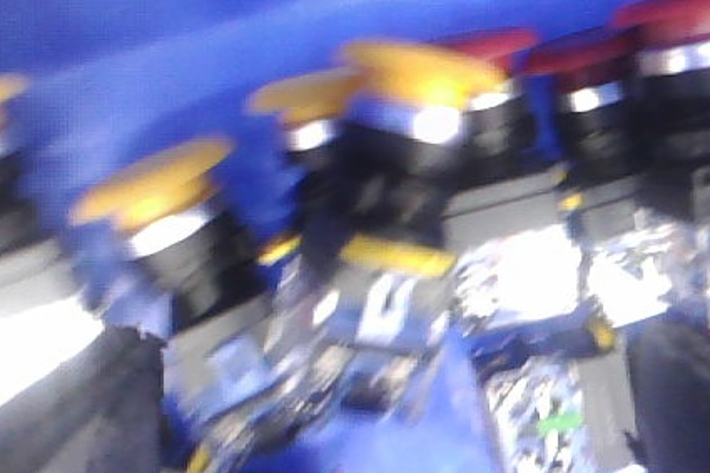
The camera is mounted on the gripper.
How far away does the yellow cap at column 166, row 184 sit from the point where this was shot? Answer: Approximately 19.0 cm.
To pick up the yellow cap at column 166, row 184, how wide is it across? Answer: Approximately 1.4 cm.
